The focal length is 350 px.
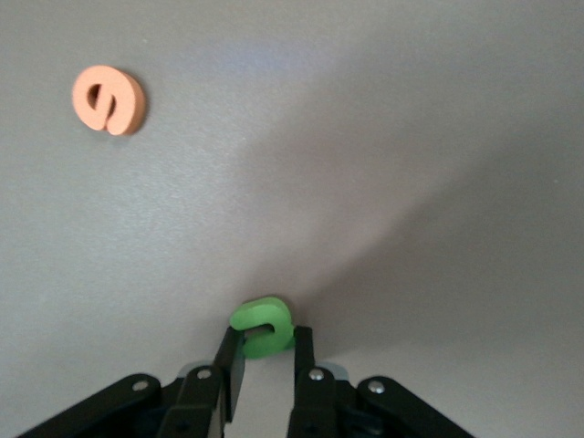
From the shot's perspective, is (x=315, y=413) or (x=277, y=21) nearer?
(x=315, y=413)

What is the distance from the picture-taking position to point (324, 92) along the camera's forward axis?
14.0 cm

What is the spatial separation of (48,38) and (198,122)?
7.1cm

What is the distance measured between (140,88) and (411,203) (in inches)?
4.78

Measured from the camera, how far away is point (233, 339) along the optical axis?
0.14 m

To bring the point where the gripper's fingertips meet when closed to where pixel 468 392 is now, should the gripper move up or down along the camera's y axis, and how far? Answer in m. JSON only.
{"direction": "down", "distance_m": 0.019}

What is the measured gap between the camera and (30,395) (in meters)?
0.18

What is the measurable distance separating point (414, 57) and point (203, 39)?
0.273 feet

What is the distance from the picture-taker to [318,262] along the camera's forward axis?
0.15 metres

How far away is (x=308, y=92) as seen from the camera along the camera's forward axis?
0.14m

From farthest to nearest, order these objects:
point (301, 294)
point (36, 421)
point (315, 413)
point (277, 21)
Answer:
point (36, 421) > point (301, 294) > point (277, 21) > point (315, 413)

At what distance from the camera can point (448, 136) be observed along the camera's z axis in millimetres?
140

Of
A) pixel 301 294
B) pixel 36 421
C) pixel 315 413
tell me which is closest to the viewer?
pixel 315 413

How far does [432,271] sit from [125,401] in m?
0.12

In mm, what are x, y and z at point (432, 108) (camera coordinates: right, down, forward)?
(54, -44, 138)

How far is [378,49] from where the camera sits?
136 millimetres

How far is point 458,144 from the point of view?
14.0 centimetres

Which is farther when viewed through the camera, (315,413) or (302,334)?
(302,334)

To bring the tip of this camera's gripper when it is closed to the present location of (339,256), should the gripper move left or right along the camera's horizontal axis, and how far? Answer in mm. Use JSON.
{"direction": "right", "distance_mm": 30}

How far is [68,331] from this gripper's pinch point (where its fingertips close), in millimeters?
99

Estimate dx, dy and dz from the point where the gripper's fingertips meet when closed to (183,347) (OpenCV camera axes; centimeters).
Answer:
(-4.1, 0.0, 0.2)

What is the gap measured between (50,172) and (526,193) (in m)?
0.20

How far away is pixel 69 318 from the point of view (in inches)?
6.62

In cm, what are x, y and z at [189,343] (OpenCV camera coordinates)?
(-4.9, 5.8, 16.6)

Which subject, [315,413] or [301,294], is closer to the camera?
[315,413]

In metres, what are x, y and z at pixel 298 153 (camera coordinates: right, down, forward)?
(0.002, -0.027, 0.145)

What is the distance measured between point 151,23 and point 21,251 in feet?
0.39
